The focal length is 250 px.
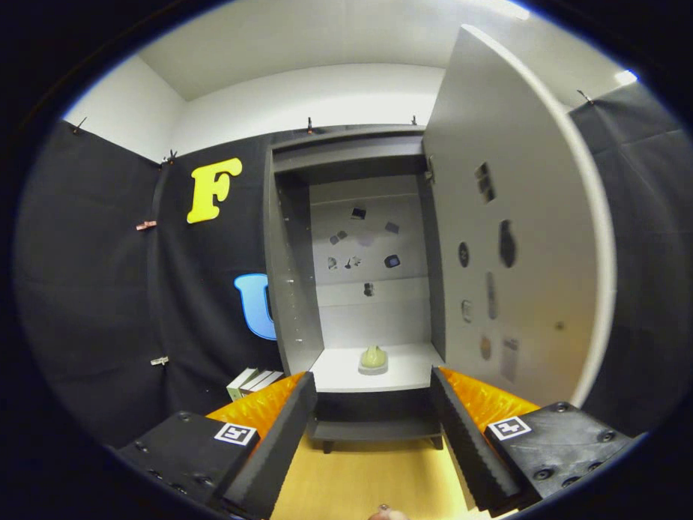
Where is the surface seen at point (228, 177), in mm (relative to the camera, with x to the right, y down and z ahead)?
(-491, -385, 875)

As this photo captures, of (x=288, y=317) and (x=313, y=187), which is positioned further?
(x=313, y=187)

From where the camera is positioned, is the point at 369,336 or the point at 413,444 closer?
the point at 413,444

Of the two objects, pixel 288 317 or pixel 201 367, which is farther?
pixel 201 367

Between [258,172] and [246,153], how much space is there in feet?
0.459

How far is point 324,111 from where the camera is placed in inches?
36.18

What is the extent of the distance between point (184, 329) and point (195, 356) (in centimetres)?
13.4

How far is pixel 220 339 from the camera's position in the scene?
0.814 metres

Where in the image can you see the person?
(387,519)

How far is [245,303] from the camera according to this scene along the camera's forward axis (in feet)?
2.682

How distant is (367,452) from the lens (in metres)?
0.470

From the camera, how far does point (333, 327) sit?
76.7cm

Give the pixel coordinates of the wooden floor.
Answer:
[359, 477]

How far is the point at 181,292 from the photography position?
2.707 ft

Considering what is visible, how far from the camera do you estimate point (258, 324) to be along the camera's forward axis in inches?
31.92

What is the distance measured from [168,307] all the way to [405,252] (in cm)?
96.5

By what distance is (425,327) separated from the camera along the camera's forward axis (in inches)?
28.69

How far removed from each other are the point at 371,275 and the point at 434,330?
0.894 ft

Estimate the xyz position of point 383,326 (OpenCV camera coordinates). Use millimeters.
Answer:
(114, 241, 747)

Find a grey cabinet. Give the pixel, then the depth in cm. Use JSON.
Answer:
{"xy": [291, 291], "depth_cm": 57.0}
